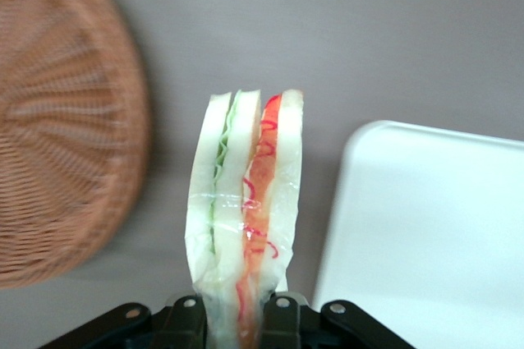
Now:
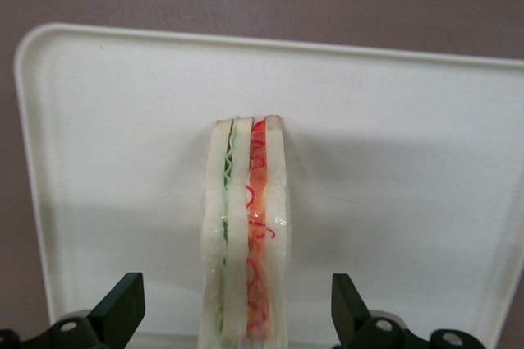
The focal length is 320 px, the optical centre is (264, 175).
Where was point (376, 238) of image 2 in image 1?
out of view
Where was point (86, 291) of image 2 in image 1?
hidden
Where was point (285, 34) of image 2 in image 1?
out of view
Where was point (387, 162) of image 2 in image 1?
out of view
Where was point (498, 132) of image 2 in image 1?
out of view
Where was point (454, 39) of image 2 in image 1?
out of view
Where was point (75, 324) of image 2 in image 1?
on the gripper
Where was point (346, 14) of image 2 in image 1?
out of view
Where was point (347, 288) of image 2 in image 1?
on the gripper
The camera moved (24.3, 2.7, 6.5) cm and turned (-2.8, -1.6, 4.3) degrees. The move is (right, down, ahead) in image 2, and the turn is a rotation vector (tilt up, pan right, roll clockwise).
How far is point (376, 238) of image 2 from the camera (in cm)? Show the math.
Same point in image 1: out of view, so can't triangulate
Depth: about 25.5 cm
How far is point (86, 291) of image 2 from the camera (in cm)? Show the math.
Same point in image 1: hidden, so can't triangulate
Depth: about 27.1 cm
